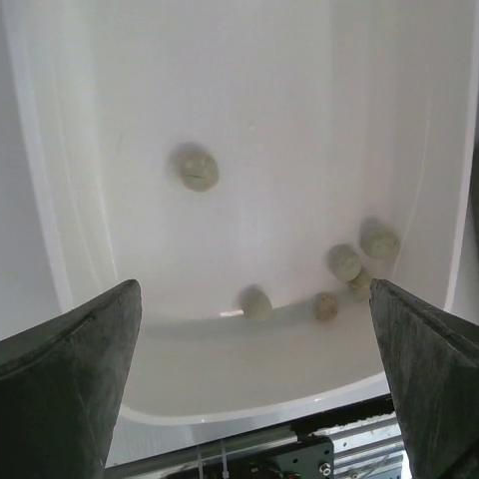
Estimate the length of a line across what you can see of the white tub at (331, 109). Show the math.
Real span ~ 32.9 cm
Edges: (39, 212), (464, 212)
Apparent span = 464 - 39 = 425 px
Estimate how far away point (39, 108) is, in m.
0.24
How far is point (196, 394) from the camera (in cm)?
32.7
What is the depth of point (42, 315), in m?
0.35
